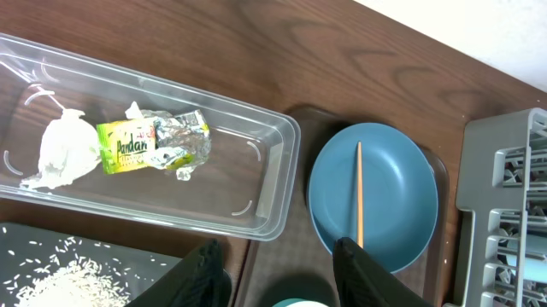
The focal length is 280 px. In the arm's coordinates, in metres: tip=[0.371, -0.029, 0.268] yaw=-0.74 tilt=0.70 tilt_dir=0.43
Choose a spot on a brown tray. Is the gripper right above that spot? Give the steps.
Brown tray: pixel (287, 271)
Spot straight below the gripper: (207, 216)
Gap right in the picture ≈ 0.106 m
Gap up in the picture ≈ -0.071 m
Picture right, in the arm's axes = (cos(yaw), sin(yaw)) = (cos(-0.74), sin(-0.74)) = (0.738, -0.674)
Picture up, in the arm's axes = (-sin(yaw), cos(yaw)) = (0.674, 0.738)
Move = gap right * picture right + gap up * picture up = 0.106 * (0.738, -0.674) + (-0.071) * (0.674, 0.738) = (0.030, -0.124) m
New position = tip + move = (0.371, -0.029) + (0.030, -0.124) = (0.401, -0.153) m
Length of the move = sqrt(0.030^2 + (-0.124)^2) = 0.128 m
Lined up (within 0.02 m)? 0.128 >= 0.02, so no
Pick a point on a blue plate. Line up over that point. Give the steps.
Blue plate: pixel (399, 188)
Spot straight below the gripper: (207, 216)
Gap right in the picture ≈ 0.283 m
Gap up in the picture ≈ 0.042 m
Picture right, in the arm's axes = (cos(yaw), sin(yaw)) = (cos(-0.74), sin(-0.74)) = (0.738, -0.674)
Picture up, in the arm's axes = (-sin(yaw), cos(yaw)) = (0.674, 0.738)
Move = gap right * picture right + gap up * picture up = 0.283 * (0.738, -0.674) + 0.042 * (0.674, 0.738) = (0.237, -0.160) m
New position = tip + move = (0.371, -0.029) + (0.237, -0.160) = (0.608, -0.189) m
Length of the move = sqrt(0.237^2 + (-0.160)^2) = 0.286 m
Lined up before the move (within 0.02 m)? 0.286 >= 0.02, so no
